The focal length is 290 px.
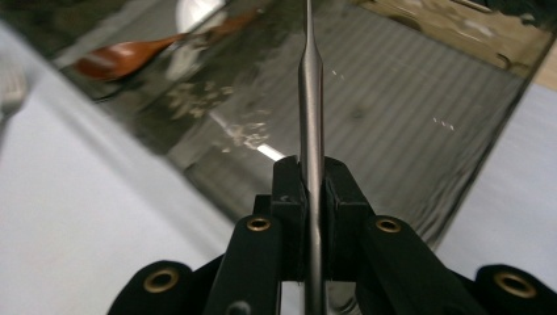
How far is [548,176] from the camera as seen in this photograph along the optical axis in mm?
198

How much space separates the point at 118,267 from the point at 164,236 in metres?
0.036

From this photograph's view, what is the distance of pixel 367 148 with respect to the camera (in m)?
0.218

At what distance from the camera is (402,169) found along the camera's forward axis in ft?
0.687

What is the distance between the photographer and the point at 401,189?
203 millimetres

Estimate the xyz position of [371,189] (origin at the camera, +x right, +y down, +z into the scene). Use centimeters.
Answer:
(6.7, 2.2, 20.4)

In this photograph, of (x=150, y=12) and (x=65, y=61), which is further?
(x=150, y=12)

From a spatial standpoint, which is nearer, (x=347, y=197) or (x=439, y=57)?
(x=347, y=197)

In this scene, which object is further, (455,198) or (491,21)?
(491,21)

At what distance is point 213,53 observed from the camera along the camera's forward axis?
26.6 cm

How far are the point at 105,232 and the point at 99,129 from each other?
9.2 centimetres

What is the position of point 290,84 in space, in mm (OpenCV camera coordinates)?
(12, -64, 247)

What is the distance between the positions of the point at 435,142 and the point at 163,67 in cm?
24.3

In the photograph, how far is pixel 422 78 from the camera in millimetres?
243

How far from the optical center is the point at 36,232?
0.208m

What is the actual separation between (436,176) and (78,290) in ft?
0.855

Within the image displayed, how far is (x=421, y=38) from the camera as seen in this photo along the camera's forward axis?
262mm

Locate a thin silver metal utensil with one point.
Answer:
[311, 99]
